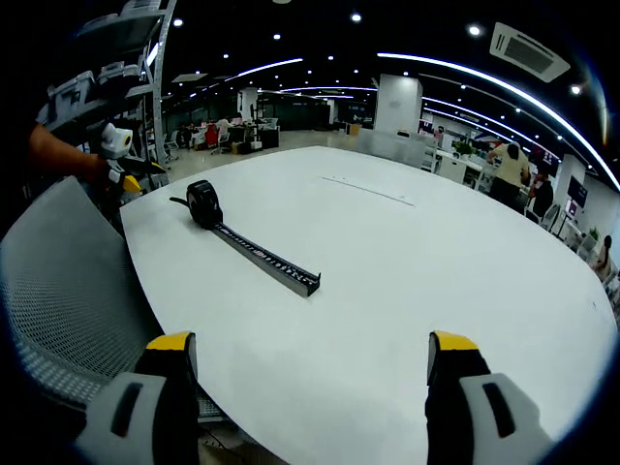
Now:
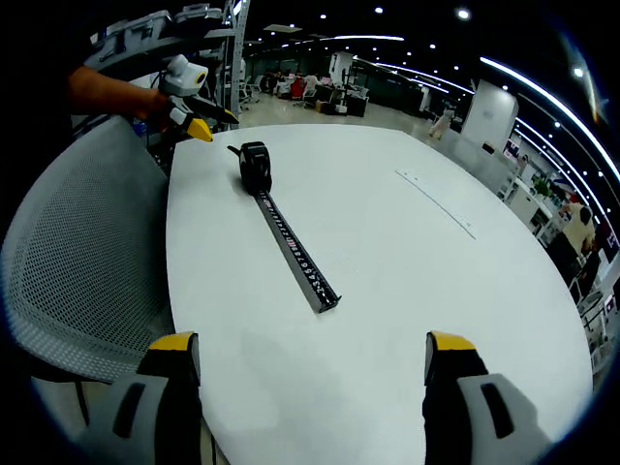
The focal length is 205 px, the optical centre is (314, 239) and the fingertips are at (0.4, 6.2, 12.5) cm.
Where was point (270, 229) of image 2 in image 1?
[235, 249]
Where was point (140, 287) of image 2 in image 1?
[130, 328]
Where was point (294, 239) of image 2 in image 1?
[261, 249]
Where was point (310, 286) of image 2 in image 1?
[290, 278]
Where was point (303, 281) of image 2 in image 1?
[282, 277]
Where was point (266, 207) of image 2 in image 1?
[225, 234]
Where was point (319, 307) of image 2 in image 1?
[306, 291]
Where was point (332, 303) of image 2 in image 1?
[314, 283]
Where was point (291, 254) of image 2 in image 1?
[262, 261]
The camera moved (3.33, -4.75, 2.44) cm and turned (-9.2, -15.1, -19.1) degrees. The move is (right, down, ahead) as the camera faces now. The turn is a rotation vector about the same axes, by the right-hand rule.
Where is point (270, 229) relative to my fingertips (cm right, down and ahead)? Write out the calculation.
Same point in image 1: (235, 249)
Lens distortion: small
Without the rotation = (235, 249) rotated by (9.2, 15.1, 19.1) degrees = (297, 200)
Shift in y = 200 − 229 = -29 px
Pixels from centre = 200 − 239 = -39 px
Depth = (focal length × move down − pixels from centre × move ahead) ÷ shift = (205 × (-4.75) − (-39) × 2.44) ÷ (-29) = (-973.75 − (-95.16)) ÷ (-29) = -878.59 ÷ (-29) = 30.3 cm
Right of the camera = (x − centre x) × depth ÷ focal length = (270 − 314) × 30.3 ÷ 205 = -6.5 cm
Down from the camera = (y − centre y) × depth ÷ focal length = (229 − 239) × 30.3 ÷ 205 = -1.5 cm
Offset = (right, down, depth) − fingertips = (-6.5, -1.5, 30.3) − (0.4, 6.2, 12.5) = (-6.9, -7.7, 17.8) cm
Between the fingers? no
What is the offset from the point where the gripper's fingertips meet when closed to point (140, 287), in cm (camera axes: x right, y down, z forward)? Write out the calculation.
Same point in image 1: (130, 328)
Lens distortion: too large to triangulate
Depth ≈ 18.6 cm
Right of the camera ≈ -22.1 cm
Down from the camera ≈ 6.2 cm
Offset = (right, down, depth) − fingertips = (-22.1, 6.2, 18.6) − (0.4, 6.2, 12.5) = (-22.5, 0.0, 6.1) cm
Between the fingers? no
